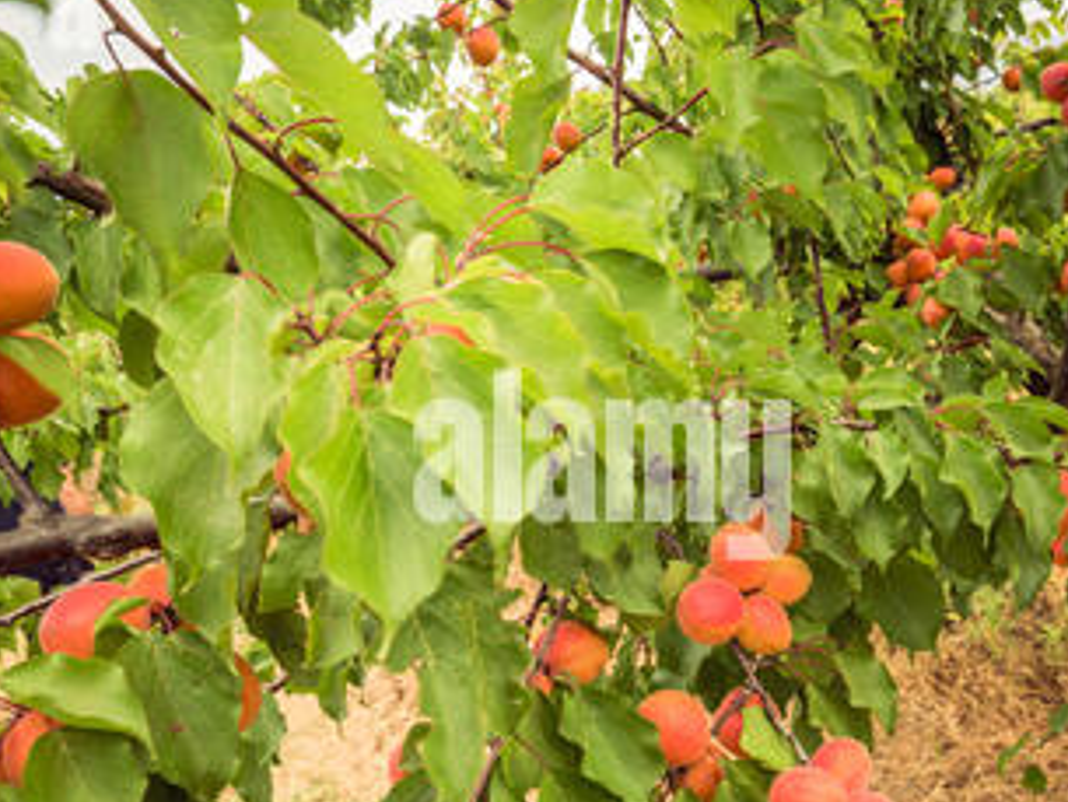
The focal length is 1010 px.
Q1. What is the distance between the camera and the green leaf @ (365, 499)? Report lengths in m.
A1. 0.319 m.

